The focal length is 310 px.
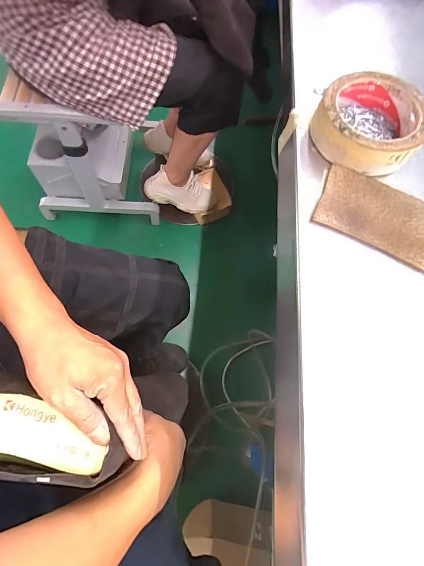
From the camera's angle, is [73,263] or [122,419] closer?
[122,419]

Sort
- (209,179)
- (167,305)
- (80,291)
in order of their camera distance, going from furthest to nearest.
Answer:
(209,179) → (167,305) → (80,291)

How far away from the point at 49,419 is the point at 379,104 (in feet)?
1.497

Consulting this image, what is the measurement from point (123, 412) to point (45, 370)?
0.078 meters

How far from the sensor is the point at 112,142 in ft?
3.071

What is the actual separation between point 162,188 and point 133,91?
0.362m

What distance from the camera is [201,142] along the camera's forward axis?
0.750 meters

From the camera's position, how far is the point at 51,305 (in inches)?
11.96

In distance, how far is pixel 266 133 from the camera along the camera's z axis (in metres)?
1.231

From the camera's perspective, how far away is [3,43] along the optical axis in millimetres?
516

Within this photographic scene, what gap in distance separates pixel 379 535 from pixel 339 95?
14.57 inches

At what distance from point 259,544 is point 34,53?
1119mm

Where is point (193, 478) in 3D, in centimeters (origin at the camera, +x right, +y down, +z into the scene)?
(-5.5, 50.2, 87.1)

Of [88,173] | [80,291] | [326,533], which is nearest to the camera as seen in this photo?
[326,533]

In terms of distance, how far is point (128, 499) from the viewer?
315 mm

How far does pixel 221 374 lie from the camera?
3.029 ft

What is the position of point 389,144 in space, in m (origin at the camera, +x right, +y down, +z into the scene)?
(0.155, -0.124, 0.278)

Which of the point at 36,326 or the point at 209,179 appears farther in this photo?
the point at 209,179

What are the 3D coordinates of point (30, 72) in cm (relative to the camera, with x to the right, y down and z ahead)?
(-36.0, -41.6, 55.6)

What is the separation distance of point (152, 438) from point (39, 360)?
180mm

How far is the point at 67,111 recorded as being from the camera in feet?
2.039

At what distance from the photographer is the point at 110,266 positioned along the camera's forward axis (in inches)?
18.27

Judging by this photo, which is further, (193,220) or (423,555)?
(193,220)
